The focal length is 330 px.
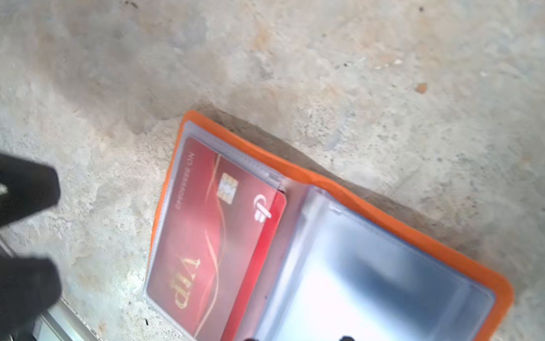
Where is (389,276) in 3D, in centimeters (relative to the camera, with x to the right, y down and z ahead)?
(4.3, 3.6, 11.9)

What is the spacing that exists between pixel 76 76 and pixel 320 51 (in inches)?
5.93

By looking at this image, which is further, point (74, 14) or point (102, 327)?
point (102, 327)

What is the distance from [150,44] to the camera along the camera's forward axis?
172 millimetres

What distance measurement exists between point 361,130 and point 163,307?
0.420ft

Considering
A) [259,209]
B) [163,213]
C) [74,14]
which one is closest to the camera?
[259,209]

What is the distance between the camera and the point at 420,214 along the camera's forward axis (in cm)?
12.1

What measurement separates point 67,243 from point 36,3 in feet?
0.460

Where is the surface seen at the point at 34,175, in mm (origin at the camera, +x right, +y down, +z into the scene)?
(-82, 1, 121)

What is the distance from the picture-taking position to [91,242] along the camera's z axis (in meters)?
0.215

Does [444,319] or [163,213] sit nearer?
[444,319]

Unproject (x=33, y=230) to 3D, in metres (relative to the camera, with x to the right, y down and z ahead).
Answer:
(-0.166, 0.039, 0.244)

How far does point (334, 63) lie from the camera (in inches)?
5.07

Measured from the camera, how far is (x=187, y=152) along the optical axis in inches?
5.97

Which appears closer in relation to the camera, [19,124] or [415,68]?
[415,68]

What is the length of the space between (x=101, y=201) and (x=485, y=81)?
0.204 meters

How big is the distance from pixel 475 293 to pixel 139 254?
0.168 m

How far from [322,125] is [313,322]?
0.074m

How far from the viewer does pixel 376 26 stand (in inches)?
4.71

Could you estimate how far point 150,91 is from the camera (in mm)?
176

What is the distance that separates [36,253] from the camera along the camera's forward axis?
0.246 meters

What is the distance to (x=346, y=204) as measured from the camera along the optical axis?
127 mm

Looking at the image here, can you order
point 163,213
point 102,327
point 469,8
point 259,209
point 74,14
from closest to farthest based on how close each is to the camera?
point 469,8
point 259,209
point 163,213
point 74,14
point 102,327
